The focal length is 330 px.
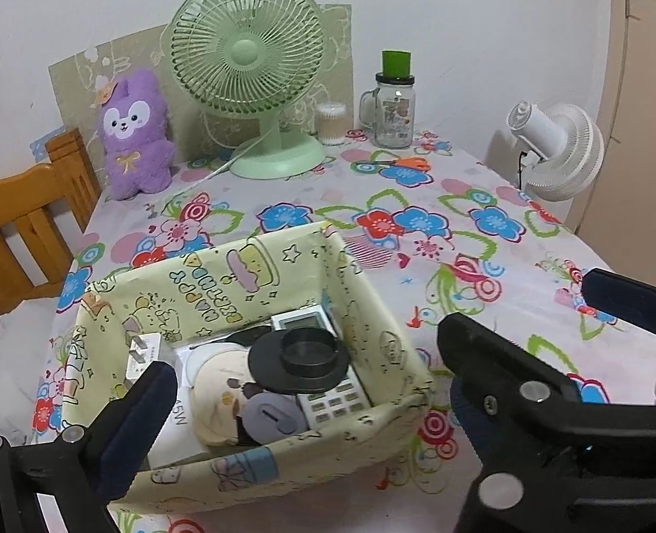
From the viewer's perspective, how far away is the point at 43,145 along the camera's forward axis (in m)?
0.43

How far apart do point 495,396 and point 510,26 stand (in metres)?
0.96

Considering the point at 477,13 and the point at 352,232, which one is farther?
the point at 477,13

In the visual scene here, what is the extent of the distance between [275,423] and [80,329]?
142 mm

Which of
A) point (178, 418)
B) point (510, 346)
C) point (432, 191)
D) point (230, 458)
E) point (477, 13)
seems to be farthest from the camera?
point (477, 13)

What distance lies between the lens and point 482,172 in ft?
1.71

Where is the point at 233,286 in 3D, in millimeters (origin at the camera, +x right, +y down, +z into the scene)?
(-70, 15, 241)

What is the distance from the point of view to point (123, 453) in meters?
0.07

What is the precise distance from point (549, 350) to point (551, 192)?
0.64 metres

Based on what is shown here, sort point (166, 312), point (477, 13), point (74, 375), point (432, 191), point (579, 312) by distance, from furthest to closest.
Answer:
point (477, 13) > point (432, 191) > point (579, 312) > point (166, 312) > point (74, 375)

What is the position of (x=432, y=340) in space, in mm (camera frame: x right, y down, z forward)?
(91, 64, 274)

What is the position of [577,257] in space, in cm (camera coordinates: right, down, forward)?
(33.8, -1.4, 35.2)

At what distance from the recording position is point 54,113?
16.27 inches

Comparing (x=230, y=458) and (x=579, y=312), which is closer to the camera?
(x=230, y=458)

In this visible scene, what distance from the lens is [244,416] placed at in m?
0.19

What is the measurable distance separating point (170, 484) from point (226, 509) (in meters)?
0.10

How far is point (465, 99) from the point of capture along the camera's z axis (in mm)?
718

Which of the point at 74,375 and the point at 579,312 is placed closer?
the point at 74,375

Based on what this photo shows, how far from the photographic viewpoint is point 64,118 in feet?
1.41

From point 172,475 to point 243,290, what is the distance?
0.15 m

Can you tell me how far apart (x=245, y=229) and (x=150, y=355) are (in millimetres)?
227

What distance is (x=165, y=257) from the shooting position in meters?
0.37

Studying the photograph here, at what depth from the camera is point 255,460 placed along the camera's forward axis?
11.8 cm
